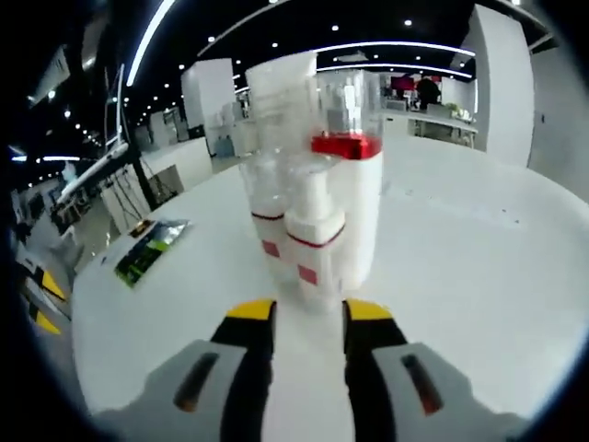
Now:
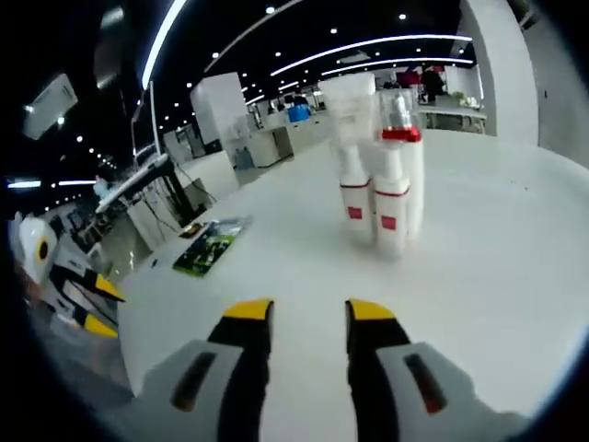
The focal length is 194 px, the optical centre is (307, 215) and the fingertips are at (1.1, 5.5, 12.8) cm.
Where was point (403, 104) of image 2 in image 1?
[352, 97]
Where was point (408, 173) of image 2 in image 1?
[343, 206]
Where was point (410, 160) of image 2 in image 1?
[352, 185]
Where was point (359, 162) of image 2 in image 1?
[276, 182]
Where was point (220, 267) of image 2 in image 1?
[151, 277]
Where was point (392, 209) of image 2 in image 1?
[312, 259]
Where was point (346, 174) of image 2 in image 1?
[258, 198]
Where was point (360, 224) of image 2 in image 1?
[278, 262]
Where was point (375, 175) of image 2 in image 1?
[288, 208]
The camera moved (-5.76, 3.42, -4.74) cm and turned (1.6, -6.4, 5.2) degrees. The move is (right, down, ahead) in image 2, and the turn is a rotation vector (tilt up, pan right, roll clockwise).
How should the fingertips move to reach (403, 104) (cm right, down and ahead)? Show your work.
Same point in image 1: (352, 97)
Lens distortion: too large to triangulate
Estimated depth ~ 13.4 cm
Right of the camera ~ 8.5 cm
Down from the camera ~ -9.8 cm
Offset = (right, down, depth) - fingertips = (8.5, -9.8, 13.4) - (1.1, 5.5, 12.8) = (7.4, -15.3, 0.6) cm
Between the fingers? no
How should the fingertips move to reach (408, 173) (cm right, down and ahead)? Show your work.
Same point in image 1: (343, 206)
Lens distortion: too large to triangulate
Estimated depth ~ 15.8 cm
Right of the camera ~ 9.3 cm
Down from the camera ~ -3.9 cm
Offset = (right, down, depth) - fingertips = (9.3, -3.9, 15.8) - (1.1, 5.5, 12.8) = (8.2, -9.4, 3.0) cm
Between the fingers? no
